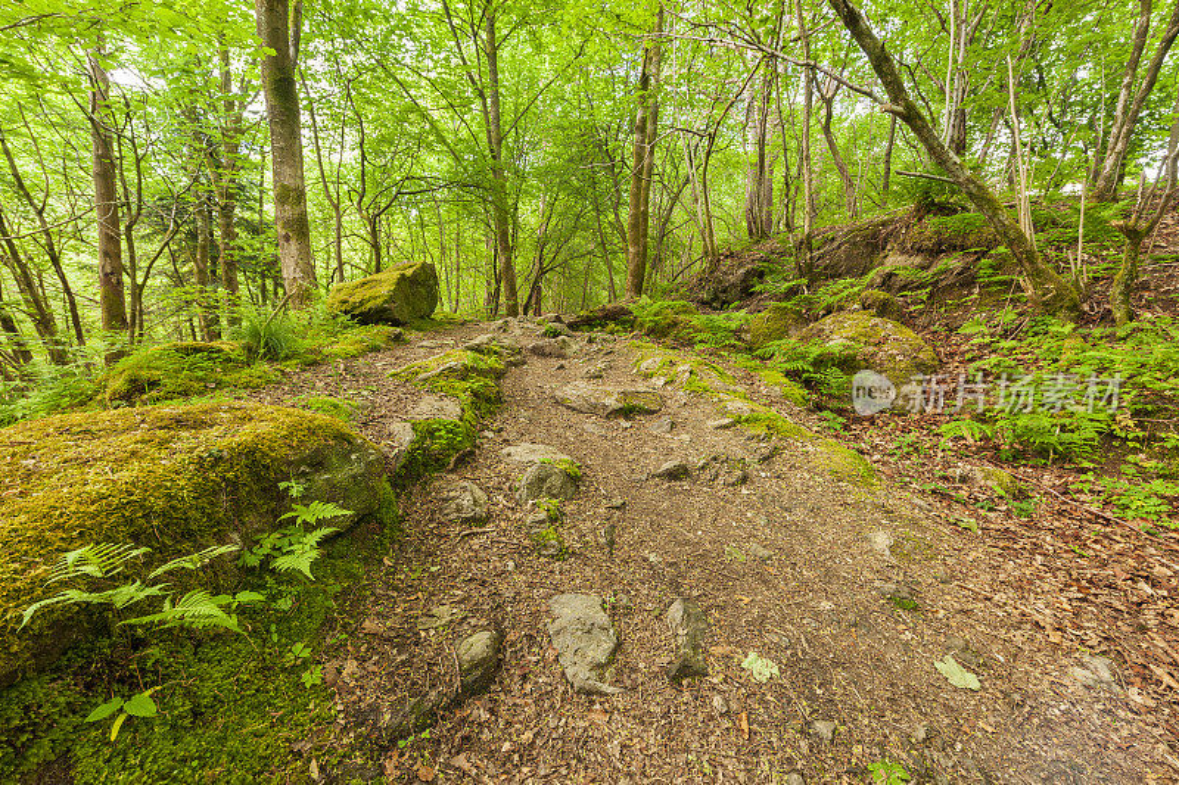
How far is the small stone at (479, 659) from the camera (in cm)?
213.7
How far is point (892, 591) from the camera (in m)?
2.994
